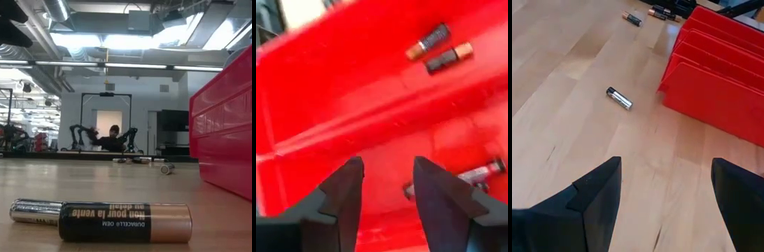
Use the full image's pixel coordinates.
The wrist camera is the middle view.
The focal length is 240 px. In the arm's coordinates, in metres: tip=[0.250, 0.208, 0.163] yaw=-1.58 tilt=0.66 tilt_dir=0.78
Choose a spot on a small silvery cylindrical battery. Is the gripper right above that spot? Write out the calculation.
Small silvery cylindrical battery: pixel (480, 171)
Spot straight below the gripper: (453, 154)
Error right in the image ≈ 0.025 m
Error up in the image ≈ -0.015 m
Image right, in the arm's axes = (cos(yaw), sin(yaw)) = (cos(-1.58), sin(-1.58)) = (-0.009, -1.000)
Image up, in the arm's axes = (-sin(yaw), cos(yaw)) = (1.000, -0.009)
Move = error right * image right + error up * image up = 0.025 * (-0.009, -1.000) + (-0.015) * (1.000, -0.009) = (-0.015, -0.025) m
New position = tip + move = (0.250, 0.208) + (-0.015, -0.025) = (0.235, 0.183) m
Length of the move = sqrt((-0.015)^2 + (-0.025)^2) = 0.029 m
Lined up (within 0.02 m)? 0.029 >= 0.02, so no
